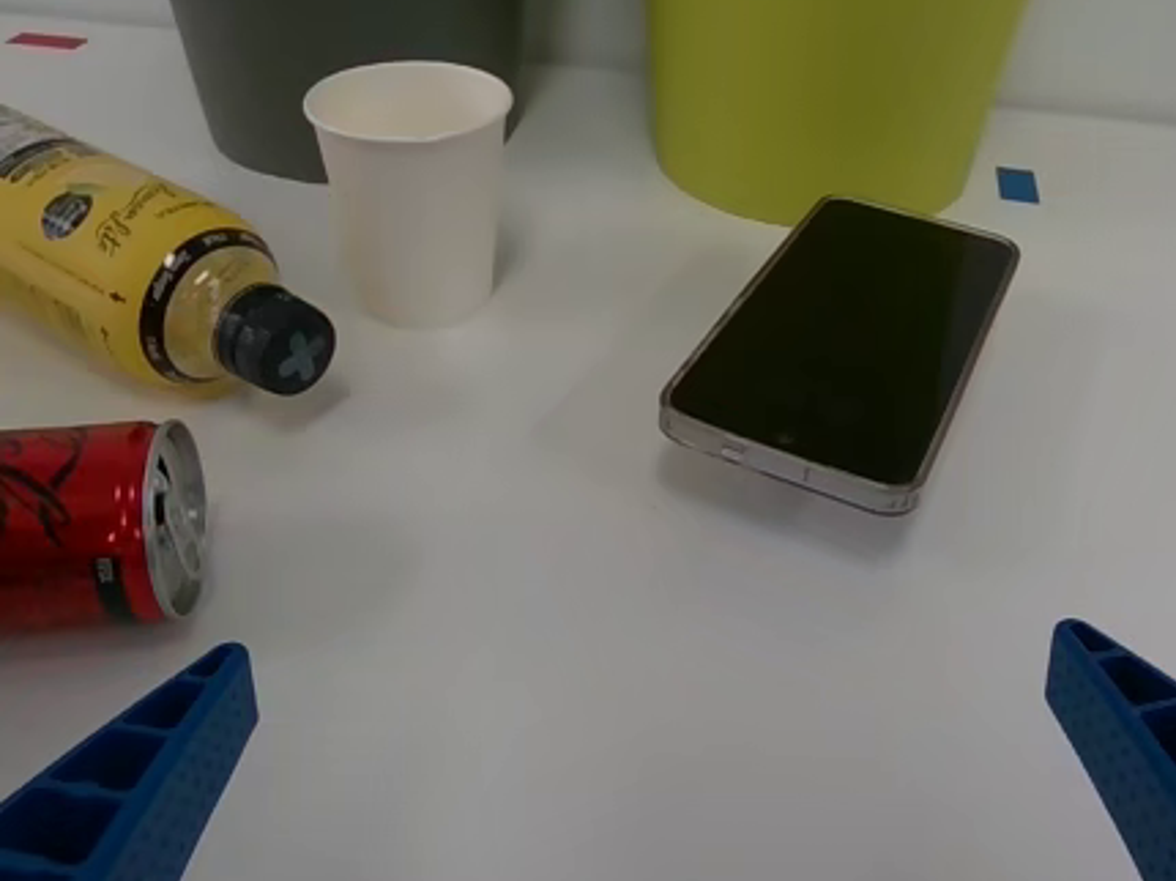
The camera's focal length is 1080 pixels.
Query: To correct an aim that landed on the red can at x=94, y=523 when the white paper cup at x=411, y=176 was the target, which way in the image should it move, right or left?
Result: right
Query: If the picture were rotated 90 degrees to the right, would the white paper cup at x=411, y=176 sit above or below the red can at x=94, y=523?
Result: below
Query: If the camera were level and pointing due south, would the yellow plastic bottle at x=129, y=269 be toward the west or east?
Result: east
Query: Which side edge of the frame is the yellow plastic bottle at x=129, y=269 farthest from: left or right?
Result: right
